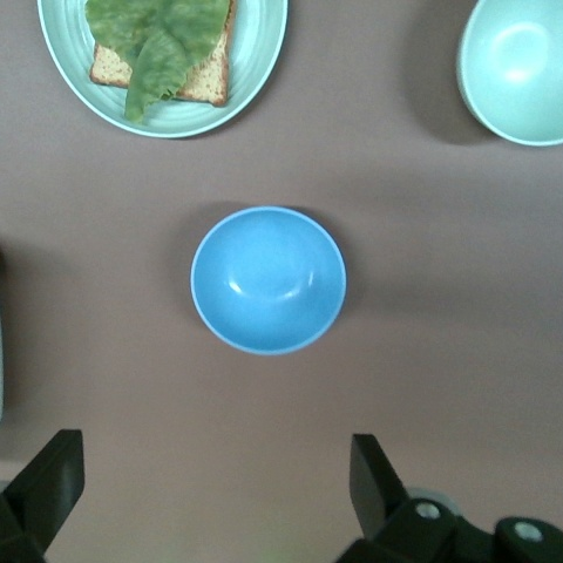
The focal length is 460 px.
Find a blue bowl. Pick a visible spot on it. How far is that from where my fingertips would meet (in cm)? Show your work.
Where the fingertips would meet: pixel (217, 458), depth ≈ 16.4 cm
Blue bowl: pixel (268, 270), depth ≈ 43.7 cm
Forward = object depth - fingertip depth = 43.7 - 16.4 = 27.3 cm
Right of the fingertips ≈ 3.1 cm
Down from the fingertips ≈ -7.8 cm
Total distance = √(forward² + right² + down²) = √(27.3² + 3.1² + (-7.8)²) = 28.6 cm
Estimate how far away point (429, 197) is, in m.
0.417
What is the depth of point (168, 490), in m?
0.545
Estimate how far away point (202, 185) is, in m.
0.428
